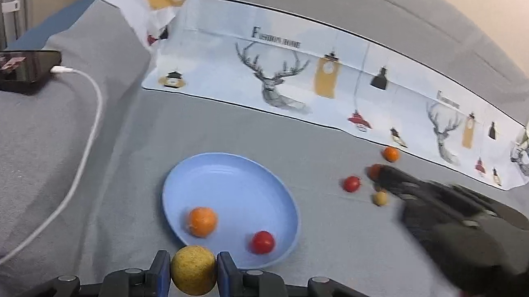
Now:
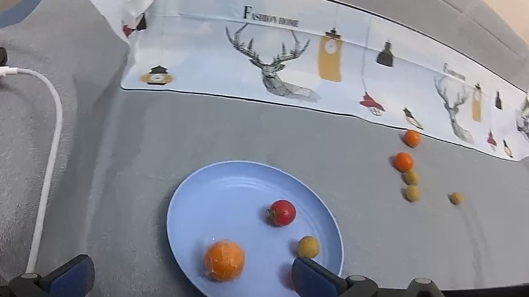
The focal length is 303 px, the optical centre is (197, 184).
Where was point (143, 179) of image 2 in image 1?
[150, 159]
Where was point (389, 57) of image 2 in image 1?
[383, 81]
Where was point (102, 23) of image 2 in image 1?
[130, 33]
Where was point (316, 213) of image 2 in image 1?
[283, 200]
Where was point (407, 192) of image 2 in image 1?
[375, 197]
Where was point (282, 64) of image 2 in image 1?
[282, 79]
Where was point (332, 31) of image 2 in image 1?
[331, 54]
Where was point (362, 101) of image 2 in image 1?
[350, 118]
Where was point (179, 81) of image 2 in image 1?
[190, 86]
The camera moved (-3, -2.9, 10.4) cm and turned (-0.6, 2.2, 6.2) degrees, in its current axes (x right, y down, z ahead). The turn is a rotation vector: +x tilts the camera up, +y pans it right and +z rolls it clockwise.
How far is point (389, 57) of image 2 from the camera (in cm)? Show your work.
Match in image 1: (383, 81)
Lens distortion: too large to triangulate
Estimated depth ≈ 59.5 cm
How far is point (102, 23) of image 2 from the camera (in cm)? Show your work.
Match in image 1: (130, 33)
Lens distortion: too large to triangulate
Estimated depth ≈ 36.2 cm
